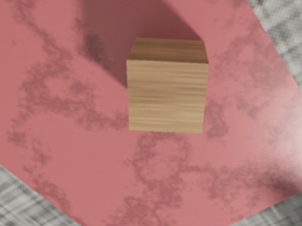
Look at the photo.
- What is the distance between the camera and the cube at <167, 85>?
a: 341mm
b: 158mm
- b
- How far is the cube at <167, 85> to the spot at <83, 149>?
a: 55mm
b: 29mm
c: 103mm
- c
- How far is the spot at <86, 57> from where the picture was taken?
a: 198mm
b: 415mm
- a
